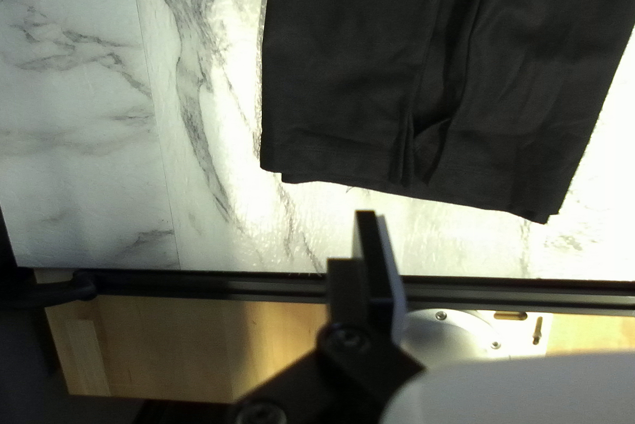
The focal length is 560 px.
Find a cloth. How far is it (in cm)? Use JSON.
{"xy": [443, 45], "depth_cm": 38.6}
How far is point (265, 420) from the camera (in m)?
0.10
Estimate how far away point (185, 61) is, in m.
0.42
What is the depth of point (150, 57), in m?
0.42
